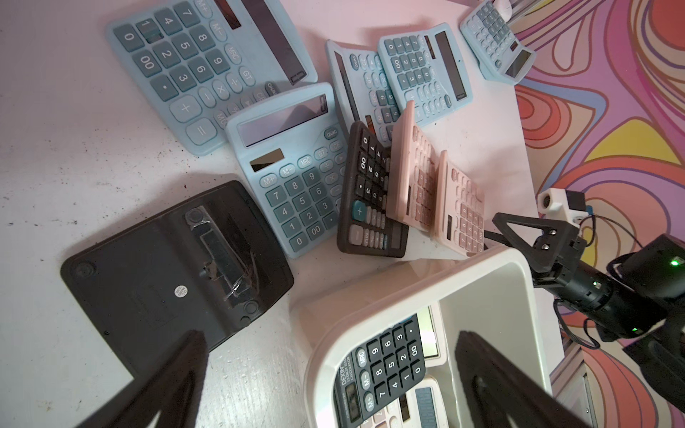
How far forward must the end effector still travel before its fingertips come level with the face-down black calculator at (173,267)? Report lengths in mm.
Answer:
92
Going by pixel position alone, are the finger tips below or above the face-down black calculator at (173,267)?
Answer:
below
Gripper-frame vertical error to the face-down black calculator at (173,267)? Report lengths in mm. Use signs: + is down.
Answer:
39
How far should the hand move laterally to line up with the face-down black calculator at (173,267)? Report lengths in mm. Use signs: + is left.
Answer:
139
